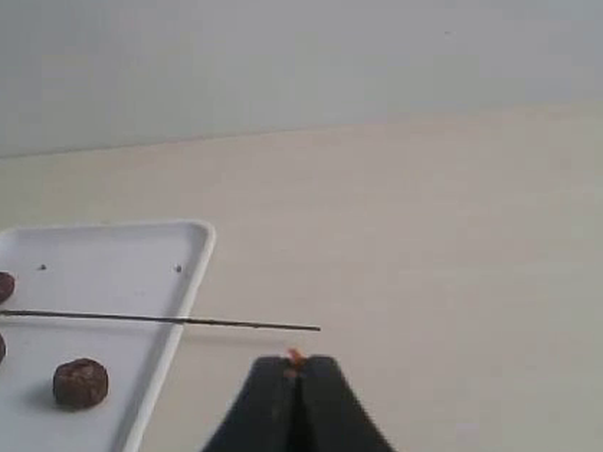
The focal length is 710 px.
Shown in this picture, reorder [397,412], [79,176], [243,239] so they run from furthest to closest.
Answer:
[79,176]
[243,239]
[397,412]

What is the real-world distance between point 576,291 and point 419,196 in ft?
0.508

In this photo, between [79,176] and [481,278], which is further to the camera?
[79,176]

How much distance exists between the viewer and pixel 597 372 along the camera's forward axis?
383 millimetres

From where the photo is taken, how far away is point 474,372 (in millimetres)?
392

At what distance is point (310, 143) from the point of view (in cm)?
66.2

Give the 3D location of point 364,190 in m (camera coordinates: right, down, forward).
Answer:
(0.052, -0.029, 0.576)

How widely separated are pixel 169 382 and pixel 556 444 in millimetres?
211

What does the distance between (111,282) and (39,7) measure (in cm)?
27.5

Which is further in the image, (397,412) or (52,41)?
(52,41)

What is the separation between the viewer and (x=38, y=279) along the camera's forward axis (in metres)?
0.524

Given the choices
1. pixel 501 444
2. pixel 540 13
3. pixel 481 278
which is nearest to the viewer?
pixel 501 444

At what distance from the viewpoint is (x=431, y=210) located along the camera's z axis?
1.770ft

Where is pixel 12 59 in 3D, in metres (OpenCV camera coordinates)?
(-0.266, -0.153, 0.652)

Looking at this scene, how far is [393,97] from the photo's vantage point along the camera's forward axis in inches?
26.08

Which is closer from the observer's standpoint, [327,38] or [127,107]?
[327,38]

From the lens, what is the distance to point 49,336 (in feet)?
1.529

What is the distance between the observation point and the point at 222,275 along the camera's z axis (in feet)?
1.637

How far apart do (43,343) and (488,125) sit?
42.1cm

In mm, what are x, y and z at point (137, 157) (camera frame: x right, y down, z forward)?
(-159, -66, 683)

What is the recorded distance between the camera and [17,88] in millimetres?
669

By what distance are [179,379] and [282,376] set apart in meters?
0.323

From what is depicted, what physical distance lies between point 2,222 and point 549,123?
48.6cm
